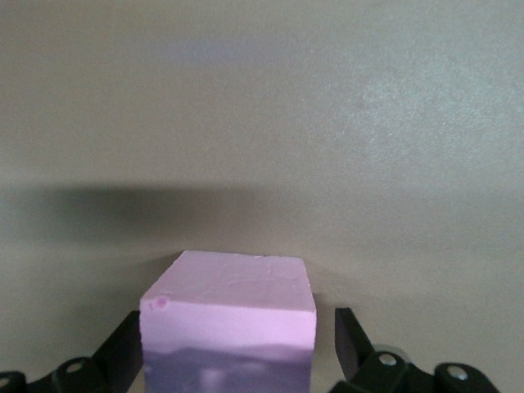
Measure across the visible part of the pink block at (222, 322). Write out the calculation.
True size ≈ 6.2 cm
Endpoints: (140, 322), (315, 322)
Size in pixels = 315 - 140 = 175 px
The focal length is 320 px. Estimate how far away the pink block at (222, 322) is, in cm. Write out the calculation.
Depth = focal length · true size / size in pixels = 320 · 6.2 / 175 = 11.3 cm
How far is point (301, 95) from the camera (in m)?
0.156
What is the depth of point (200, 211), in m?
0.165
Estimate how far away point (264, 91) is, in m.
0.156
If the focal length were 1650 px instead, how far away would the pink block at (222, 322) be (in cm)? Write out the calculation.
Depth = focal length · true size / size in pixels = 1650 · 6.2 / 175 = 58.5 cm
